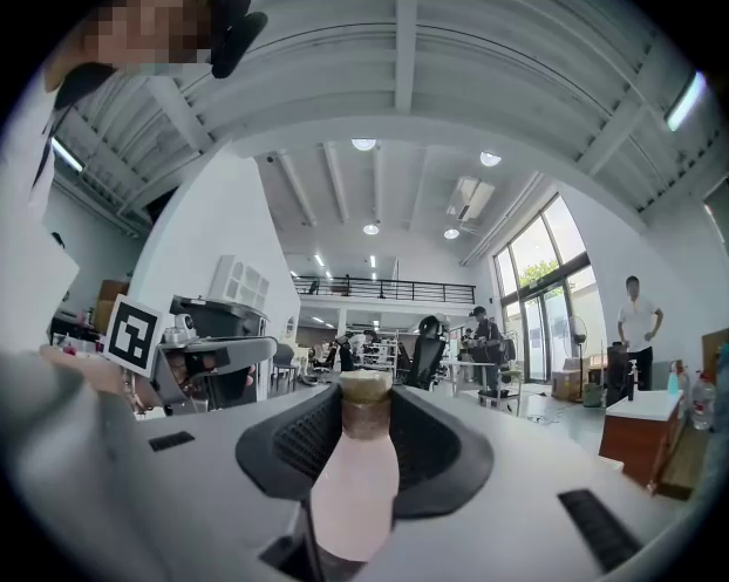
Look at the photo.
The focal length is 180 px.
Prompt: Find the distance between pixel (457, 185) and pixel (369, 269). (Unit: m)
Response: 4.921 meters.

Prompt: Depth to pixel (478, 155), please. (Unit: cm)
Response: 368.3 centimeters.

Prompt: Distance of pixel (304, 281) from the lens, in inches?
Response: 303.3 inches.

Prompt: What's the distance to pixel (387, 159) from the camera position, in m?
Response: 4.609 meters.

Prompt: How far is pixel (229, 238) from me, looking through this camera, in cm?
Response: 224.0 centimeters.

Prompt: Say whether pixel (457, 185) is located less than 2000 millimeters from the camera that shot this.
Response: Nope.

